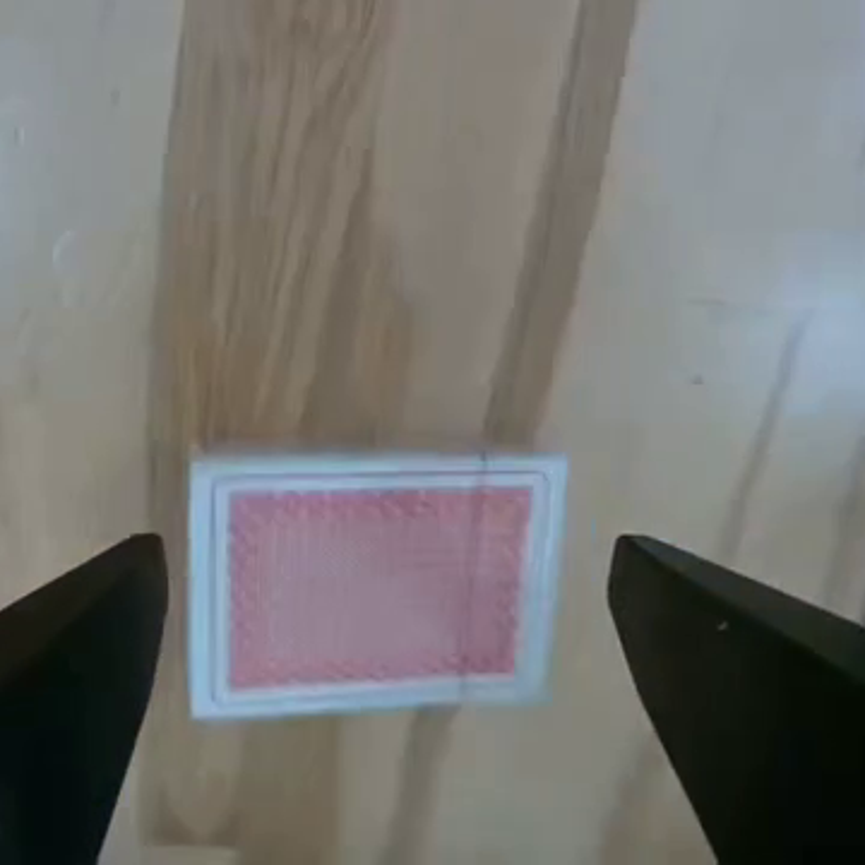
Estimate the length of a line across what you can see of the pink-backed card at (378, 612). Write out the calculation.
Real size ≈ 6.9 cm
Edges: (378, 455), (378, 710)
Size in pixels = 710 - 455 = 255 px
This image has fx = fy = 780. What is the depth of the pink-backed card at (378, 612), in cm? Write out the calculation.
Depth = focal length × real size / size in pixels = 780 × 6.9 / 255 = 21.1 cm
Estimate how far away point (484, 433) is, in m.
0.21
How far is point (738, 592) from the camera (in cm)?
8.4
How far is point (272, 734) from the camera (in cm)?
21.8
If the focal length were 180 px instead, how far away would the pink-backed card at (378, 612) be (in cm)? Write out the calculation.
Depth = focal length × real size / size in pixels = 180 × 6.9 / 255 = 4.9 cm
